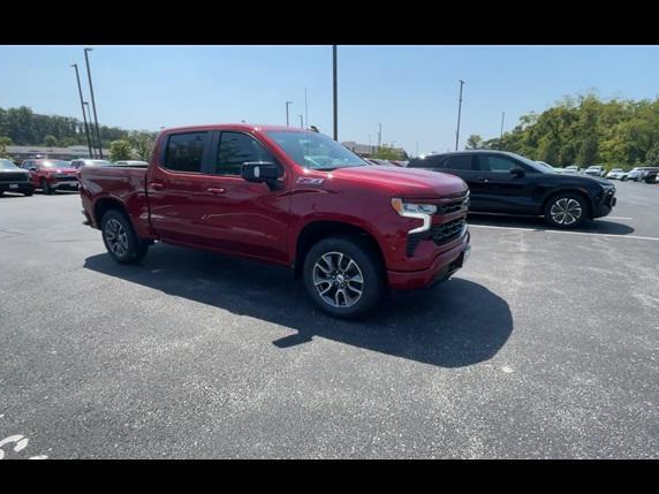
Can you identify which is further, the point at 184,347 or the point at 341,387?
the point at 184,347

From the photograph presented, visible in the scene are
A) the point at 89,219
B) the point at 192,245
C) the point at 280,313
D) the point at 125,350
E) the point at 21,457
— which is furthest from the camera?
the point at 89,219

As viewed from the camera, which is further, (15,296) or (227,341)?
(15,296)

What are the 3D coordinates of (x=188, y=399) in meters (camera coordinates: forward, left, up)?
(2.43, 0.97, -1.04)

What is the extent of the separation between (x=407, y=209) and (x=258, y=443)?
86.0 inches

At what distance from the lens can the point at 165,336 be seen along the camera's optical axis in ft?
10.8

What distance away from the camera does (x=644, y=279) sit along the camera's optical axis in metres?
4.88

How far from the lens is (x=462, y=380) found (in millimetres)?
2635

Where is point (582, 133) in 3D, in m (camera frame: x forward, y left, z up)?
(61.26, -42.22, 19.04)

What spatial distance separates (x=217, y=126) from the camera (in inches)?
171

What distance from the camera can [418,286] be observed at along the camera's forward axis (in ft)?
10.9

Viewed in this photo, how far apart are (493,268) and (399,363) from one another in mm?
3156

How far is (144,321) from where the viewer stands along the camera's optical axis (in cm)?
361

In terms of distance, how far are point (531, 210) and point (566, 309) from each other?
16.5ft

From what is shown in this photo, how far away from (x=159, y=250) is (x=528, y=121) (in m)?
89.9

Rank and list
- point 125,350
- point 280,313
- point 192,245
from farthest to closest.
point 192,245 > point 280,313 > point 125,350

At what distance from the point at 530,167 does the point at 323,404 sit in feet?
26.2

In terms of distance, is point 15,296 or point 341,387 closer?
point 341,387

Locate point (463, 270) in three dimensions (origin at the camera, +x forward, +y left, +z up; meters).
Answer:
(5.28, -1.95, -0.34)

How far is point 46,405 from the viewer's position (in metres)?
2.34

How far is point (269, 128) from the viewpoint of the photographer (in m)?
4.18

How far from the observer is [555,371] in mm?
2771

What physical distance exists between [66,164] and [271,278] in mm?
20464
